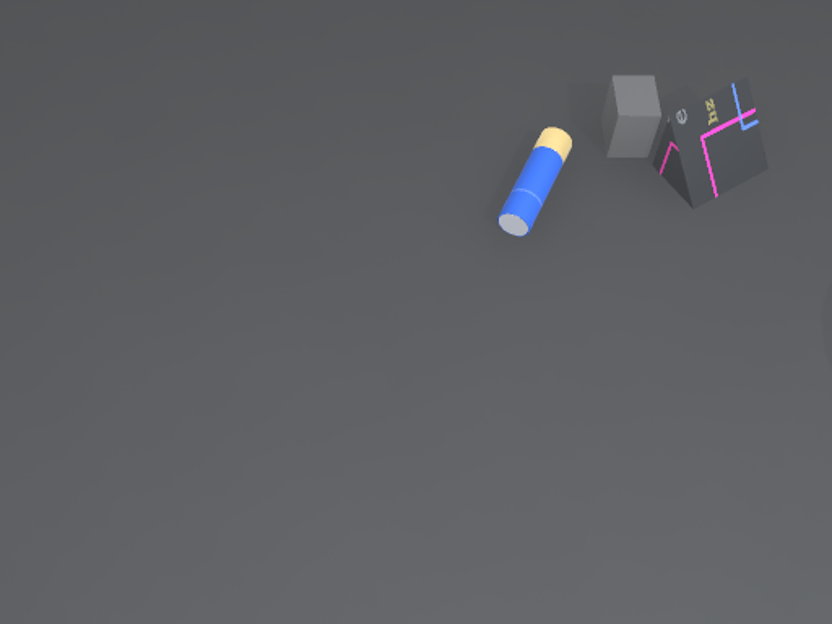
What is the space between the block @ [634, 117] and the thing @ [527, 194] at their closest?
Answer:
2.1 centimetres.
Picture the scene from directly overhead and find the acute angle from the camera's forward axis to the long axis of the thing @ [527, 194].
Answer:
22 deg.
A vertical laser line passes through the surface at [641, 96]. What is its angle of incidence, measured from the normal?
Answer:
0 deg.
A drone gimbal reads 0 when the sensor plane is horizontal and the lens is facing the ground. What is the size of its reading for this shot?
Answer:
31 deg.
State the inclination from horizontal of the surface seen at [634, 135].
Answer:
90 deg.
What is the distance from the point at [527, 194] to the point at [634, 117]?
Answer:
7.2 centimetres.
